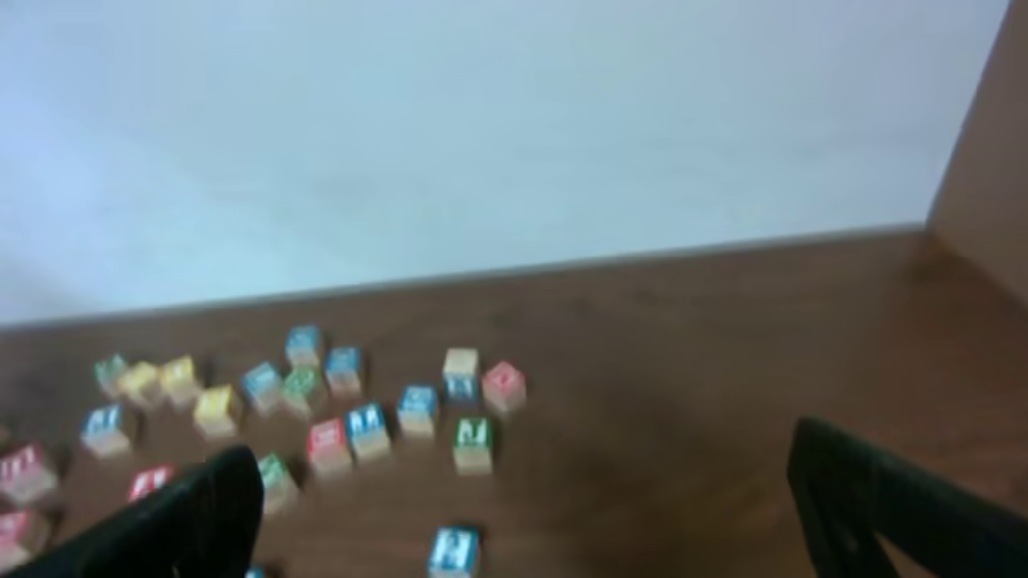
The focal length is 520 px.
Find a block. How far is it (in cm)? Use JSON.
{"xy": [455, 548], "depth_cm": 36.3}
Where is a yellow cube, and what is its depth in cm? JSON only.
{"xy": [219, 403], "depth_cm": 48.6}
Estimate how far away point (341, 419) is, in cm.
49.8
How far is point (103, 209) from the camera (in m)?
0.574
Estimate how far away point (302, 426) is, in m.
0.495
